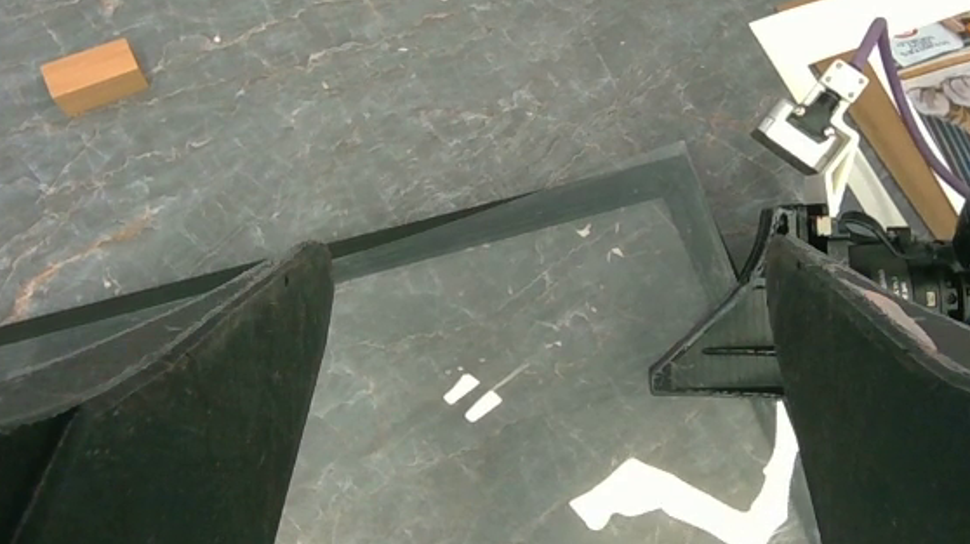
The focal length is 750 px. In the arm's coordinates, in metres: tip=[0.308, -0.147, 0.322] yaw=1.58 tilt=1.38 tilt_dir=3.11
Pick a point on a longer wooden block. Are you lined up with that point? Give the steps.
Longer wooden block: pixel (96, 75)
Going straight down, the gripper lands at: (456, 456)
Error right in the picture ≈ -0.229 m
Error up in the picture ≈ 0.208 m
Picture right, in the arm's axes = (cos(yaw), sin(yaw)) = (cos(1.58), sin(1.58)) = (-0.009, 1.000)
Picture up, in the arm's axes = (-sin(yaw), cos(yaw)) = (-1.000, -0.009)
Move = error right × picture right + error up × picture up = -0.229 × (-0.009, 1.000) + 0.208 × (-1.000, -0.009) = (-0.206, -0.231) m
Goal = tip + move = (0.308, -0.147) + (-0.206, -0.231) = (0.102, -0.378) m
Distance to move = √((-0.206)² + (-0.231)²) = 0.310 m
Lined up (within 0.02 m)? 0.310 ≥ 0.02, so no
